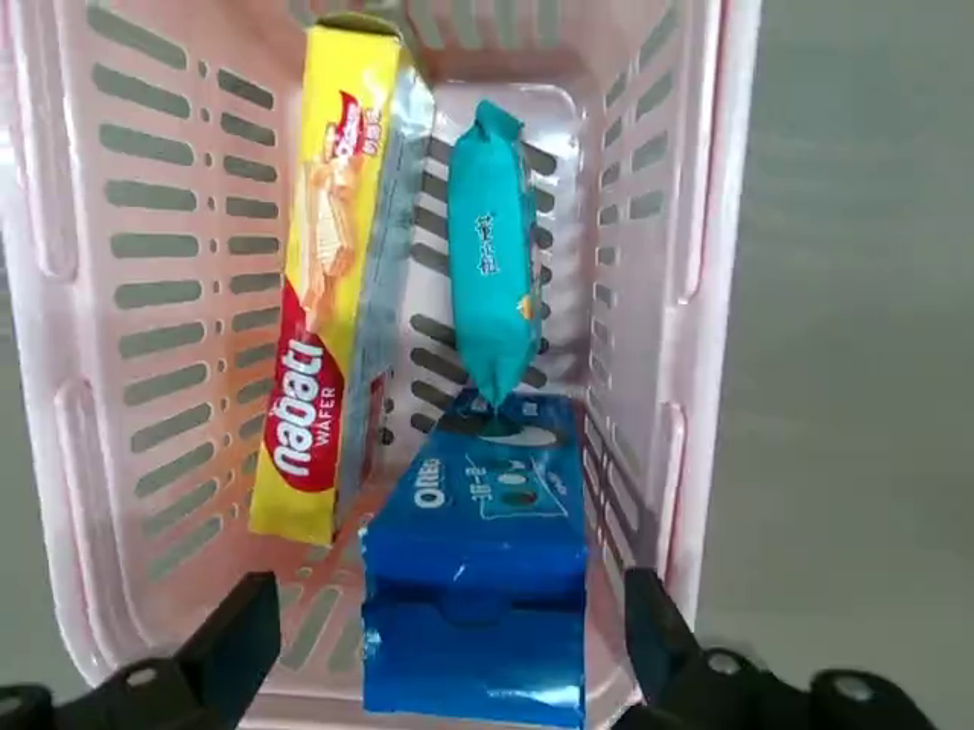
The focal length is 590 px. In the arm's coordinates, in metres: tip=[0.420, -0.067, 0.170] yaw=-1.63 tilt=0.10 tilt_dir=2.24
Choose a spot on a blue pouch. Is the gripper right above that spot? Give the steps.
Blue pouch: pixel (480, 584)
Spot straight below the gripper: (456, 573)
Offset right in the picture ≈ 0.006 m
Offset up in the picture ≈ -0.001 m
Picture right, in the arm's axes = (cos(yaw), sin(yaw)) = (cos(-1.63), sin(-1.63)) = (-0.059, -0.998)
Picture up, in the arm's axes = (-sin(yaw), cos(yaw)) = (0.998, -0.059)
Move = offset right × picture right + offset up × picture up = 0.006 × (-0.059, -0.998) + (-0.001) × (0.998, -0.059) = (-0.001, -0.006) m
Target = tip + move = (0.420, -0.067) + (-0.001, -0.006) = (0.419, -0.073) m
Length of the move = √((-0.001)² + (-0.006)²) = 0.006 m
Lined up (within 0.02 m)? 0.006 < 0.02, so yes
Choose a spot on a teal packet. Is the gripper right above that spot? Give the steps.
Teal packet: pixel (495, 251)
Spot straight below the gripper: (456, 573)
Offset right in the picture ≈ 0.002 m
Offset up in the picture ≈ 0.084 m
Picture right, in the arm's axes = (cos(yaw), sin(yaw)) = (cos(-1.63), sin(-1.63)) = (-0.059, -0.998)
Picture up, in the arm's axes = (-sin(yaw), cos(yaw)) = (0.998, -0.059)
Move = offset right × picture right + offset up × picture up = 0.002 × (-0.059, -0.998) + 0.084 × (0.998, -0.059) = (0.084, -0.007) m
Target = tip + move = (0.420, -0.067) + (0.084, -0.007) = (0.504, -0.074) m
Length of the move = √(0.084² + (-0.007)²) = 0.084 m
Lined up (within 0.02 m)? 0.084 ≥ 0.02, so no
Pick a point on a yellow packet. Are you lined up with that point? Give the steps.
Yellow packet: pixel (327, 291)
Spot straight below the gripper: (456, 573)
Offset right in the picture ≈ -0.055 m
Offset up in the picture ≈ 0.071 m
Picture right, in the arm's axes = (cos(yaw), sin(yaw)) = (cos(-1.63), sin(-1.63)) = (-0.059, -0.998)
Picture up, in the arm's axes = (-sin(yaw), cos(yaw)) = (0.998, -0.059)
Move = offset right × picture right + offset up × picture up = -0.055 × (-0.059, -0.998) + 0.071 × (0.998, -0.059) = (0.074, 0.051) m
Target = tip + move = (0.420, -0.067) + (0.074, 0.051) = (0.494, -0.016) m
Length of the move = √(0.074² + 0.051²) = 0.090 m
Lined up (within 0.02 m)? 0.090 ≥ 0.02, so no
